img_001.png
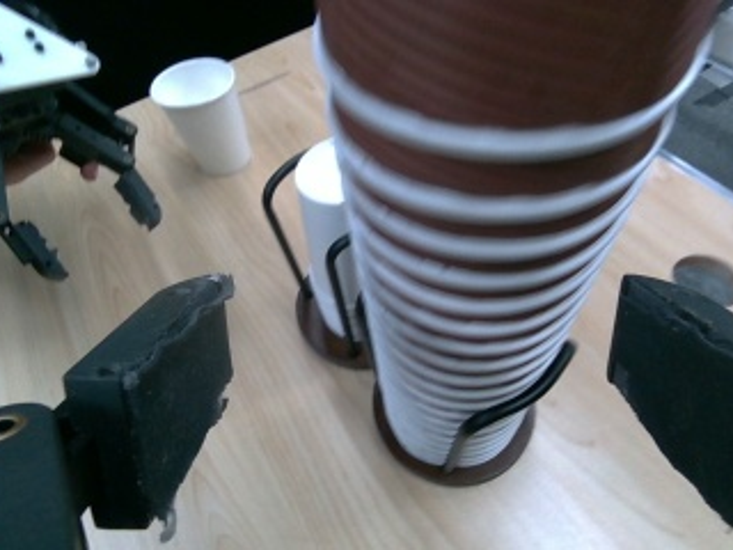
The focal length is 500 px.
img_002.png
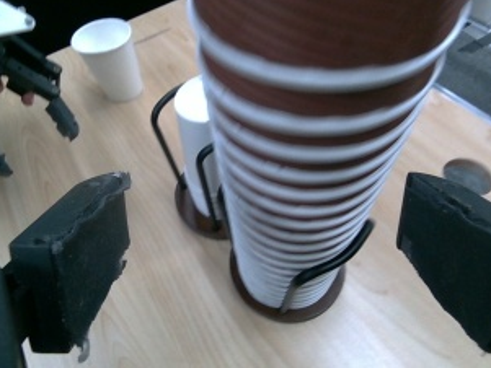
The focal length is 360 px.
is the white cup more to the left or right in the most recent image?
left
